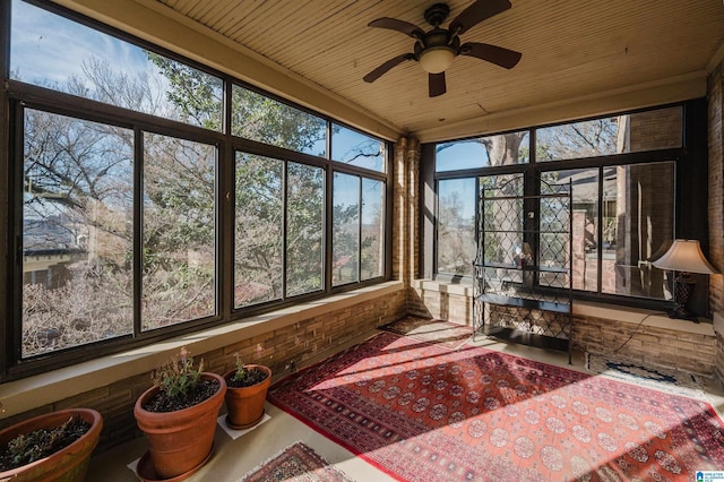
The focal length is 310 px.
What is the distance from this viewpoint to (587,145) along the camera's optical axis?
4.01 metres

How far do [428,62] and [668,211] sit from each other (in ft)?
11.4

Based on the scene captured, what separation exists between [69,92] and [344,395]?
315 cm

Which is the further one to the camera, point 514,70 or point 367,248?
point 367,248

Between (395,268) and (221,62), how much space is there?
377 cm

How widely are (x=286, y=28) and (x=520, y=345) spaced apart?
173 inches

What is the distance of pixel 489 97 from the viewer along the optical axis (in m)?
4.02

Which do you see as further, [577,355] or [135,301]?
[577,355]

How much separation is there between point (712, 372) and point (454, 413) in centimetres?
295

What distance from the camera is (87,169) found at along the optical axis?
2.21 m

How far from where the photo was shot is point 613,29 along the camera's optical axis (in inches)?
104

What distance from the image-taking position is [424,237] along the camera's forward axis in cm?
544

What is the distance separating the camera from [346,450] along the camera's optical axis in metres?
2.13

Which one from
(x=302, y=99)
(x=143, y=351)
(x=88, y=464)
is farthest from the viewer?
(x=302, y=99)

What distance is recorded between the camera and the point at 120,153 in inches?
93.2

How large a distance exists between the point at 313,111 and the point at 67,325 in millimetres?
3173

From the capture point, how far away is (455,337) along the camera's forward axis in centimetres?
426

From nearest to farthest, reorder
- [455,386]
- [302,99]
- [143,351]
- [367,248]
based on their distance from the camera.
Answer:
1. [143,351]
2. [455,386]
3. [302,99]
4. [367,248]

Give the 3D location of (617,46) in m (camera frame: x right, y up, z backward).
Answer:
(2.38, 1.81, -2.86)

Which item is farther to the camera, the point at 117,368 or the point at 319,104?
the point at 319,104

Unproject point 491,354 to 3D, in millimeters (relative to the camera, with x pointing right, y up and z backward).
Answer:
(1564, -1373, -3701)

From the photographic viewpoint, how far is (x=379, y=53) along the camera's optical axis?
9.95ft

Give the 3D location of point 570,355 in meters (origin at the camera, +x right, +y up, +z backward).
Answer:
(2.35, -1.29, -3.45)
